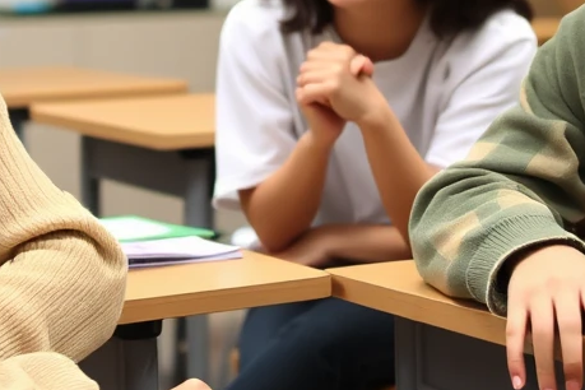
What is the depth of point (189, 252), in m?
2.05
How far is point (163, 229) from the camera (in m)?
2.24
